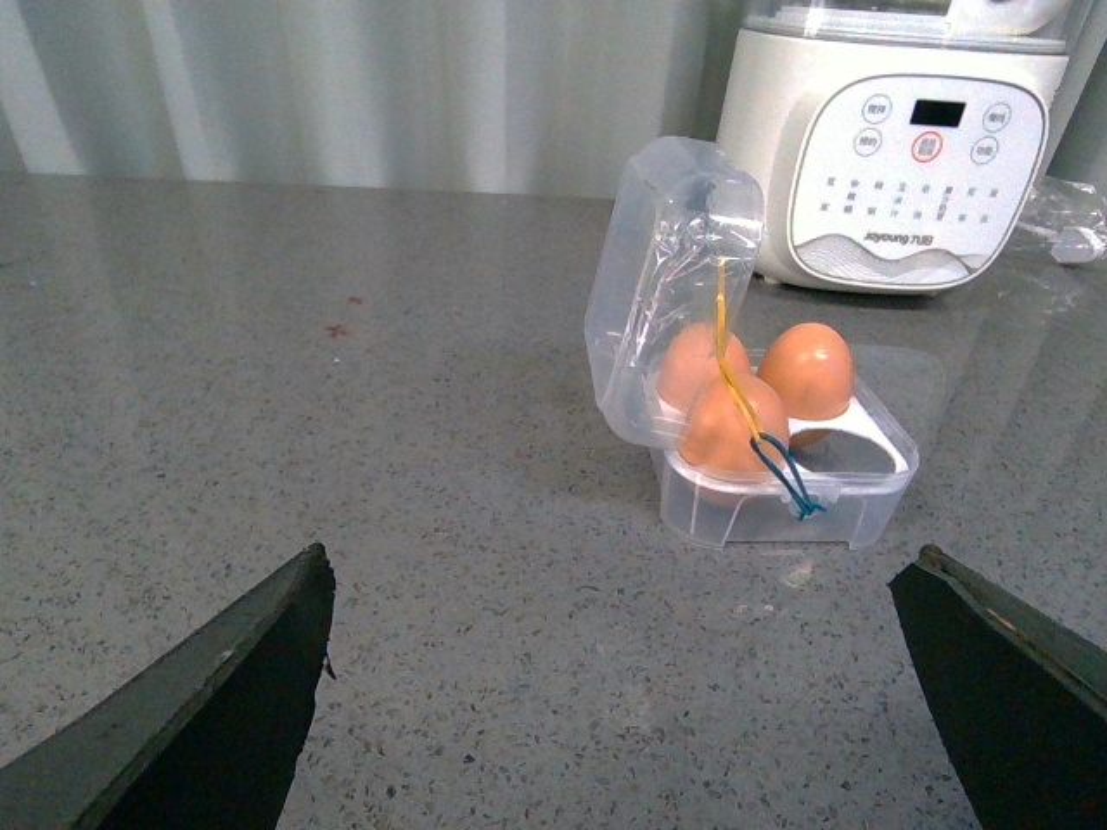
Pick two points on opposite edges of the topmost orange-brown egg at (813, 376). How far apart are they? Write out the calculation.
Actual span ≈ 4.2 cm
Endpoints: (783, 335), (841, 412)
Apparent span = √((841 − 783)² + (412 − 335)²) = 96 px
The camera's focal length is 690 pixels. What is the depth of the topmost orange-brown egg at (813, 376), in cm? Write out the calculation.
Depth = focal length × actual span / apparent span = 690 × 4.2 / 96 = 30.2 cm
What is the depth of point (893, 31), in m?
0.437
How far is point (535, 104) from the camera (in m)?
0.680
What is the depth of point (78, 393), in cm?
34.6
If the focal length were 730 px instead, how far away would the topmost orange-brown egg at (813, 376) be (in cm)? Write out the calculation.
Depth = focal length × actual span / apparent span = 730 × 4.2 / 96 = 31.9 cm
